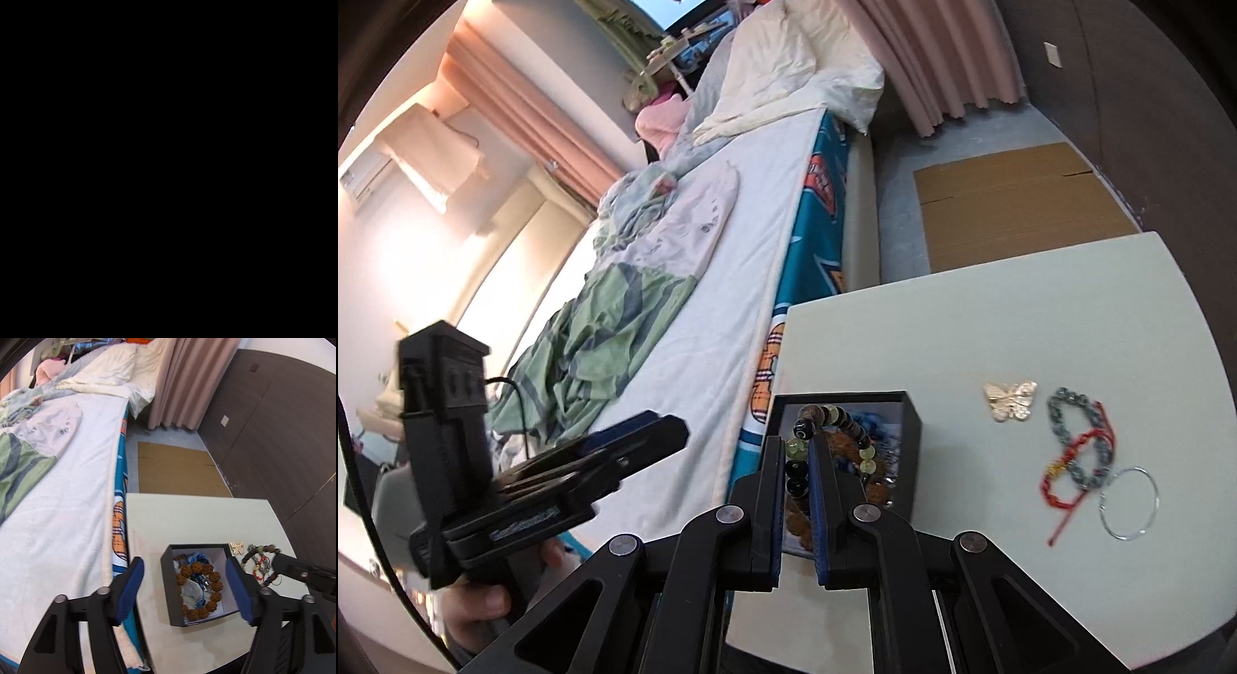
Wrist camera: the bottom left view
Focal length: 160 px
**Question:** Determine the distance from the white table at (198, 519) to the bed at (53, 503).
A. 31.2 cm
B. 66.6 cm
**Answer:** A

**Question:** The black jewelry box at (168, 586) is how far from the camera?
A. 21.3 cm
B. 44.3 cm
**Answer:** A

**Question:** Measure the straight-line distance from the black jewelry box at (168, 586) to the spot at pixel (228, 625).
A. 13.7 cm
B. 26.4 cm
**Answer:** A

